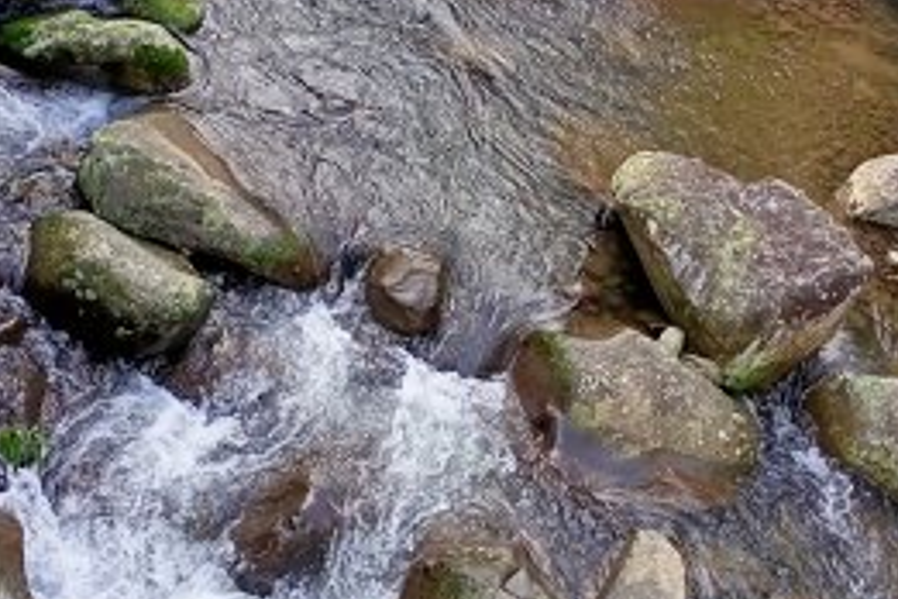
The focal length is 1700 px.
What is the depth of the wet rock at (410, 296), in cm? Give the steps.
Edges: (403, 244), (404, 338)
Actual span ≈ 30.1 cm
Span in pixels = √((404 − 403)² + (338 − 244)²) = 94 px
Distance from the camera = focal length × actual span ÷ span in pixels = 1700 × 30.1 ÷ 94 = 544.4 cm
